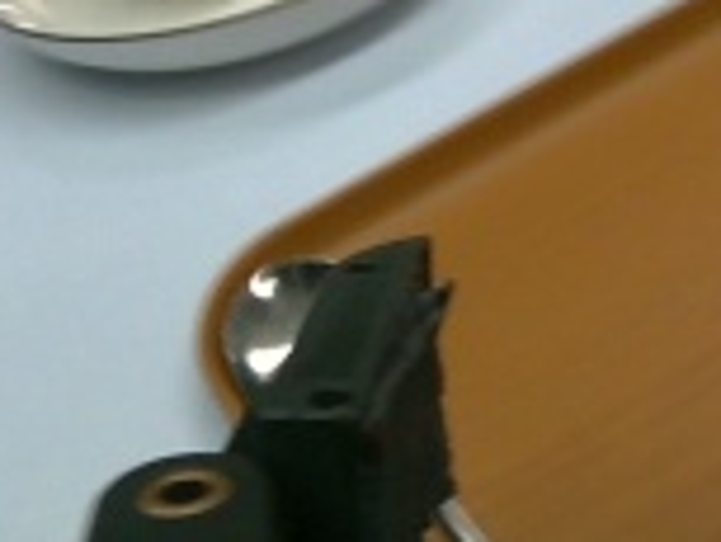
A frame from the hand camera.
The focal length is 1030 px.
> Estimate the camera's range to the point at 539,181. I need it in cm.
26.2
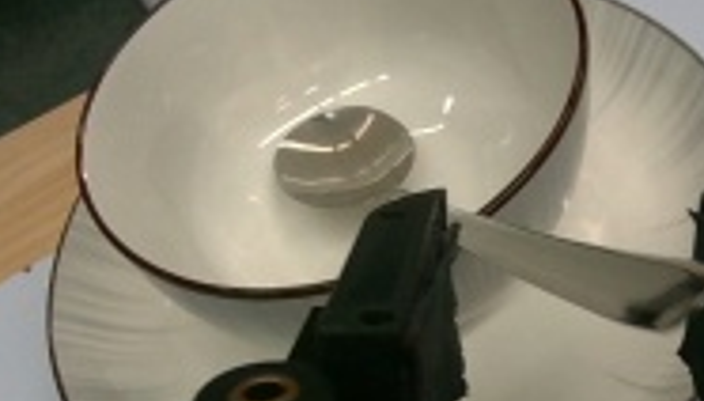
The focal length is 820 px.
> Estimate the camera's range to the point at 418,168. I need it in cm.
22.3
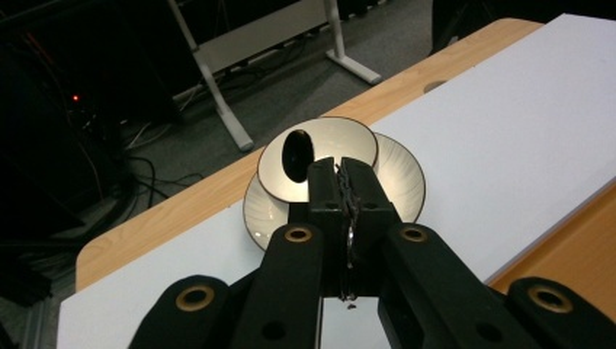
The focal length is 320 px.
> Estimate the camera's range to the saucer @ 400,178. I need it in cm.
32.5
